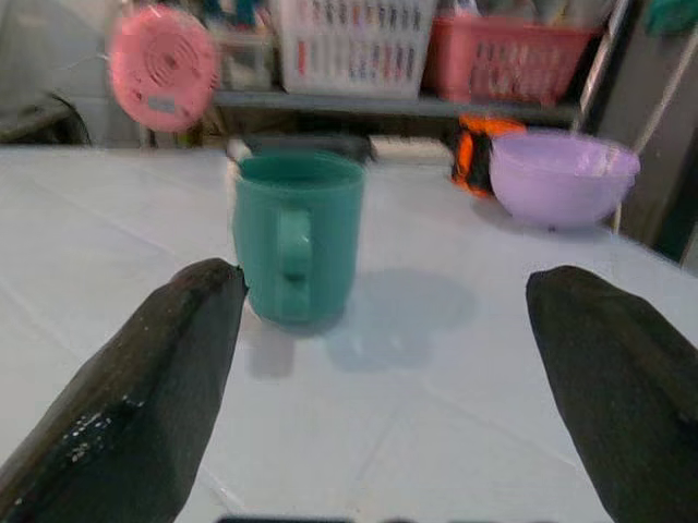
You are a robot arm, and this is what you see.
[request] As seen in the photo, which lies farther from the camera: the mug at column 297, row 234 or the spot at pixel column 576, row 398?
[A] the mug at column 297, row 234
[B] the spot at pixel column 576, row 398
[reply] A
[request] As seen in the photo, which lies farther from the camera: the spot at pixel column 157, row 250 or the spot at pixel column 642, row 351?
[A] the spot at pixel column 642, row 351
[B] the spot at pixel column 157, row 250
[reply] B
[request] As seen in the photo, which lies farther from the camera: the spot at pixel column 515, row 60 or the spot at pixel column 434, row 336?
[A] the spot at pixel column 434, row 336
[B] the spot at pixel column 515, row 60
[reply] B
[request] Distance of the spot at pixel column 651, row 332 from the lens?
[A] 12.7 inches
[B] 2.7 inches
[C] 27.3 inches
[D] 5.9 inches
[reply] B
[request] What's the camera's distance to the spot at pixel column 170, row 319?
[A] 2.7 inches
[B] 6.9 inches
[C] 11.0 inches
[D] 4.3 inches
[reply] A
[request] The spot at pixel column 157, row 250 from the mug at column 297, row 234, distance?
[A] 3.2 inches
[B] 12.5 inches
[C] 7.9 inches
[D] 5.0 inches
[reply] C
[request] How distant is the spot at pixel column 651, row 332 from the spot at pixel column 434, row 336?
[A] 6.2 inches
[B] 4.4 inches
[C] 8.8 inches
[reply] C
